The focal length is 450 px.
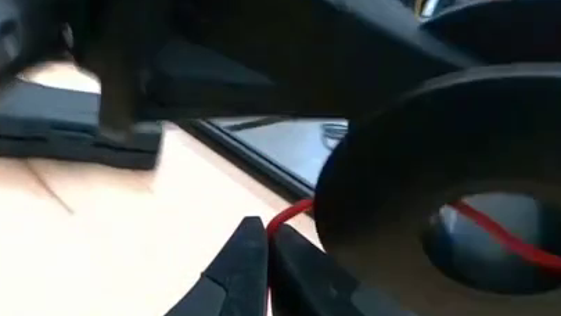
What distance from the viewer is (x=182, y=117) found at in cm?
10.6

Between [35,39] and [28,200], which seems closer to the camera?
[35,39]

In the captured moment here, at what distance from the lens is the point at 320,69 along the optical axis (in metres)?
0.099

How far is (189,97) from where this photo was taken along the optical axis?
10.2 centimetres

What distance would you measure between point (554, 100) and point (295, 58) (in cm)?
4.8

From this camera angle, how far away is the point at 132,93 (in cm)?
9.2

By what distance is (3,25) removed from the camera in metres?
0.066

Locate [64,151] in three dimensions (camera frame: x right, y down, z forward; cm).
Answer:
(-18.5, -0.6, 36.5)

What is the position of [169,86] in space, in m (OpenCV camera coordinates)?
(-0.025, -0.016, 0.100)

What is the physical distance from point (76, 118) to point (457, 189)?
1.148ft

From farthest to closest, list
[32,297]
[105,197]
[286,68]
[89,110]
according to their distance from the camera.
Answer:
[89,110] → [105,197] → [32,297] → [286,68]

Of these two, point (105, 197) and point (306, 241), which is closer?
point (306, 241)

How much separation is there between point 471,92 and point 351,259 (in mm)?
42

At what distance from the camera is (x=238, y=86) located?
3.96 inches

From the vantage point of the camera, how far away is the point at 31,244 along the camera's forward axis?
27.6 cm

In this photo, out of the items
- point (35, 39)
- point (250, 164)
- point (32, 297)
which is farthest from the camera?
point (250, 164)

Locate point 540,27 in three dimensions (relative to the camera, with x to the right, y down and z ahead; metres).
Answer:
(0.049, -0.025, 0.092)

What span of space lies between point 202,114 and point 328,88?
0.030 meters

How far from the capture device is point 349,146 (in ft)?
0.270

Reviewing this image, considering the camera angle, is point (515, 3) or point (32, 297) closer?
point (515, 3)

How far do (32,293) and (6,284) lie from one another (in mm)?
16

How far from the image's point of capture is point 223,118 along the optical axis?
10.7 centimetres

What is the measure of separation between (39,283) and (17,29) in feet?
0.754
